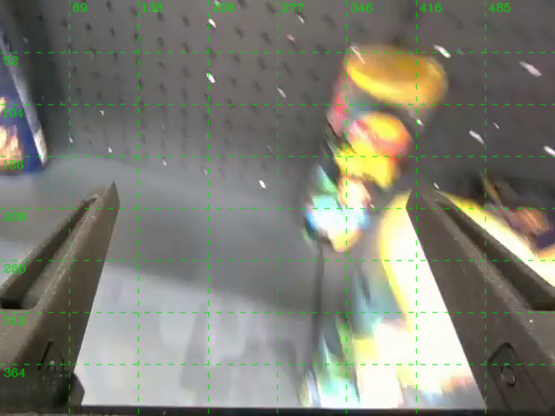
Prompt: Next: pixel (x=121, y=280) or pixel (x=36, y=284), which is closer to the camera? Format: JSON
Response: {"estimate": "pixel (x=36, y=284)"}

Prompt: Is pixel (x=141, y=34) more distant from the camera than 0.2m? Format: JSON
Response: {"estimate": true}

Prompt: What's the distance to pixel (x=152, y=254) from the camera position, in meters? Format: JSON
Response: {"estimate_m": 0.402}

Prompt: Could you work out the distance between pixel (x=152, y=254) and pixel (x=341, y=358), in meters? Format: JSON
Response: {"estimate_m": 0.232}

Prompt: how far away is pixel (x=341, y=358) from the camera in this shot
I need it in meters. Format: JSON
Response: {"estimate_m": 0.269}

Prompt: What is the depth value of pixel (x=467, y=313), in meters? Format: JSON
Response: {"estimate_m": 0.096}

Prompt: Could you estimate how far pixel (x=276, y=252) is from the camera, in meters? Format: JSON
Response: {"estimate_m": 0.439}

